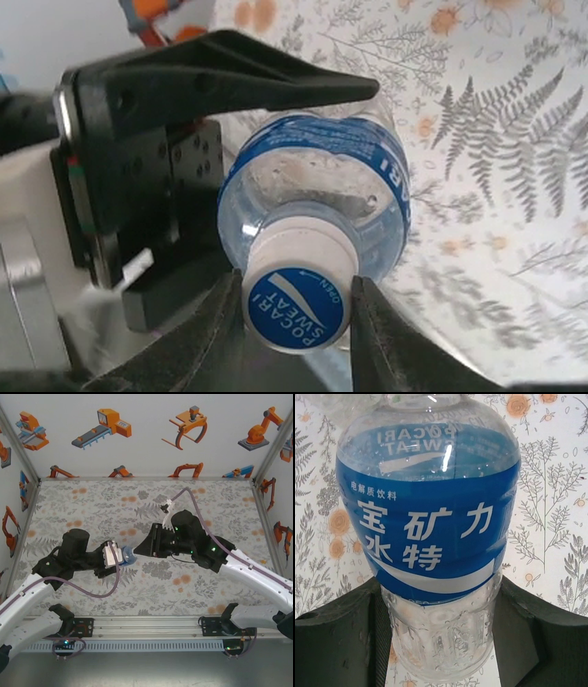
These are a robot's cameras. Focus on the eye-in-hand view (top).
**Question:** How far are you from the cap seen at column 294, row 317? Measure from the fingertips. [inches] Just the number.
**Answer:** 0.6

